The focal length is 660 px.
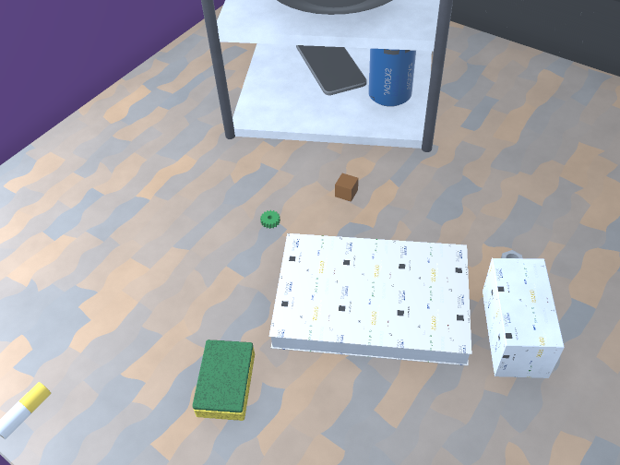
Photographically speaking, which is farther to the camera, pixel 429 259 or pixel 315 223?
pixel 315 223

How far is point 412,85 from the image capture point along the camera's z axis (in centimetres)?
112.2

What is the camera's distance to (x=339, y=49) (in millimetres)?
1182

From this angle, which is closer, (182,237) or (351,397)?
(351,397)

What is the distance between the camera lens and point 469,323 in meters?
0.806

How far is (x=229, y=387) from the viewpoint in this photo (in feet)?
2.504

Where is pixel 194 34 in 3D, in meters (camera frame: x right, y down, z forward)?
(-0.224, -0.383, 1.275)

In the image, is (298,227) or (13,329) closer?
(13,329)

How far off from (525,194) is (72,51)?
2.472 ft

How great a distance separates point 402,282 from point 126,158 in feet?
1.637

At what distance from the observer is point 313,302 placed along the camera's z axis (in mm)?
834

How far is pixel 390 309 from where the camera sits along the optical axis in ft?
2.699

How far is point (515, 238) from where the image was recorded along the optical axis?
924 mm

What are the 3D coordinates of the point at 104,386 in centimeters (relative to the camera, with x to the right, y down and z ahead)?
(-25.0, 18.7, 80.0)

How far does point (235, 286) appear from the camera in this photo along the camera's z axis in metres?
0.888

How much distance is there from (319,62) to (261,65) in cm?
10.4

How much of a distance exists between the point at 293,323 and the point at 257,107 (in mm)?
435

